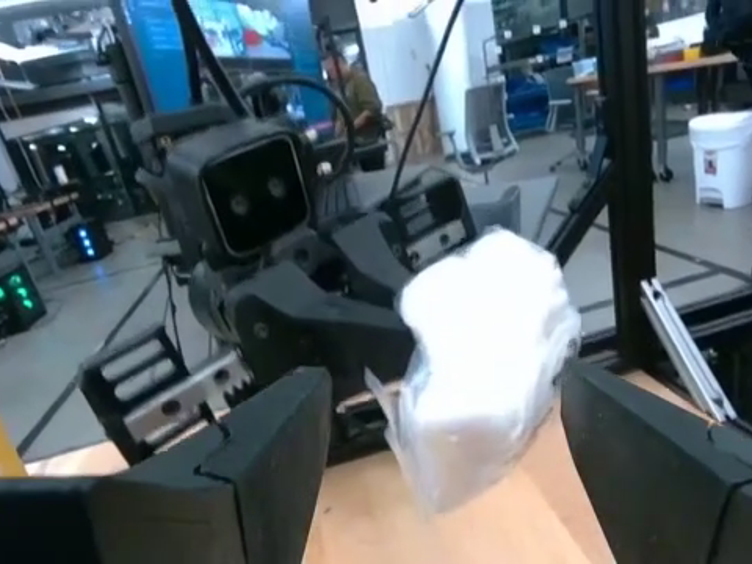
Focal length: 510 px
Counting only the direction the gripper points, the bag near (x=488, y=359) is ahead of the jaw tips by 0.4 in.
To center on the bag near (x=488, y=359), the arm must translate right.
